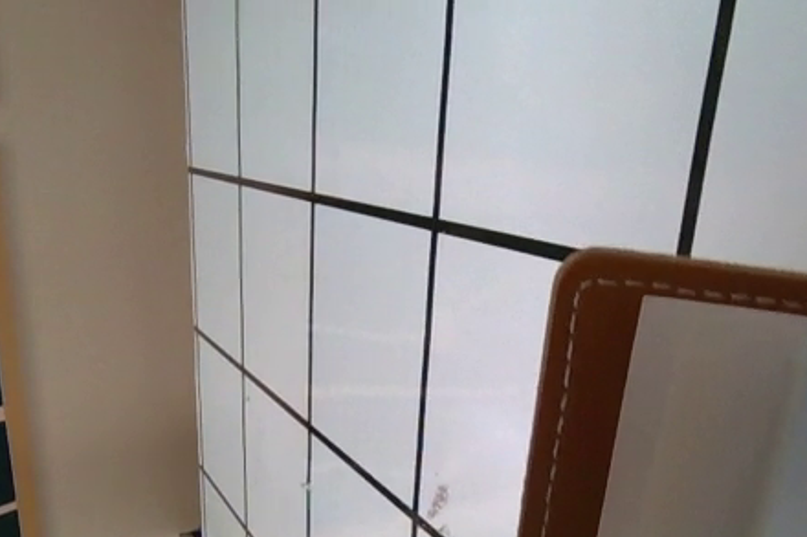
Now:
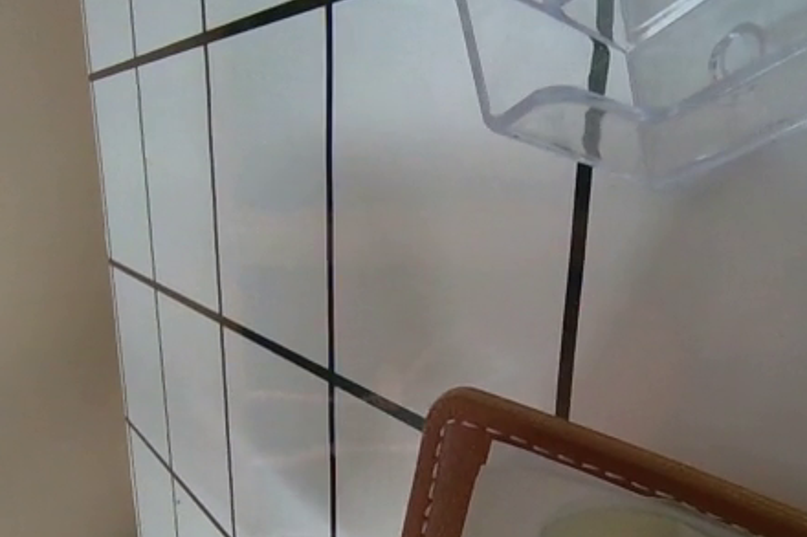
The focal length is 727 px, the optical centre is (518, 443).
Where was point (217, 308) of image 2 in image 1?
[309, 188]
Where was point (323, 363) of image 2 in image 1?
[427, 214]
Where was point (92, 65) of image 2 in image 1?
out of view
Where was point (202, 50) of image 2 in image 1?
out of view
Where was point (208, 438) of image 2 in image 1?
[287, 325]
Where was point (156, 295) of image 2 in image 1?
[240, 191]
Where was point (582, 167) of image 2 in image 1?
out of view
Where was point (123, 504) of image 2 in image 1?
[183, 418]
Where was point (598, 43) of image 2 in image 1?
out of view
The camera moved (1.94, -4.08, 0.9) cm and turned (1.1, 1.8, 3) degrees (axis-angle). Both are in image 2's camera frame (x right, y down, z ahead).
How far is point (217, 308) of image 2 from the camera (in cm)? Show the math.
Same point in image 1: (309, 188)
Lens distortion: small
Corrected for the turn = (309, 188) rotated by (-1.1, -1.8, -3) degrees = (273, 213)
Parallax in y = 213 - 308 = -95 px
Pixels from centre = 213 - 443 = -230 px
Depth = (focal length * move down - pixels from centre * move ahead) / parallax = (727 * (-4.08) - (-230) * 0.9) / (-95) = (-2966.16 - (-207)) / (-95) = -2759.16 / (-95) = 29.0 cm
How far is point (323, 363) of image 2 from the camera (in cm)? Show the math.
Same point in image 1: (427, 214)
Lens distortion: small
Corrected for the turn = (427, 214) rotated by (-1.1, -1.8, -3) degrees = (393, 234)
Parallax in y = 234 - 363 = -129 px
Pixels from centre = 234 - 443 = -209 px
Depth = (focal length * move down - pixels from centre * move ahead) / parallax = (727 * (-4.08) - (-209) * 0.9) / (-129) = (-2966.16 - (-188.1)) / (-129) = -2778.06 / (-129) = 21.5 cm
